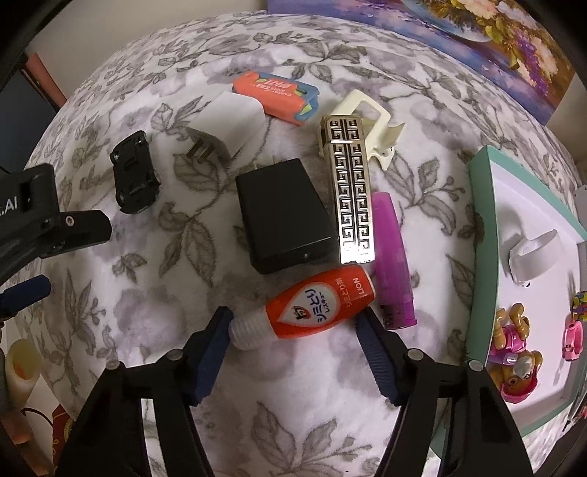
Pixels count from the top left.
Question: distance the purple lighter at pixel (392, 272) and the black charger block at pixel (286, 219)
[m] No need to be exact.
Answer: 0.06 m

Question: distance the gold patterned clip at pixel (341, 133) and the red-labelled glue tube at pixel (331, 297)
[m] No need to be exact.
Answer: 0.08 m

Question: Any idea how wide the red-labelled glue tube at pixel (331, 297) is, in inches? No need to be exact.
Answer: 1 in

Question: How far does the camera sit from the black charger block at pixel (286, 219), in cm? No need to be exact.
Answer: 10 cm

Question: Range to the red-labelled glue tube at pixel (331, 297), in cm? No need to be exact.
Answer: 10 cm

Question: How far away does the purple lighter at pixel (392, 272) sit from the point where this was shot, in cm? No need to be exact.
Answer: 11 cm

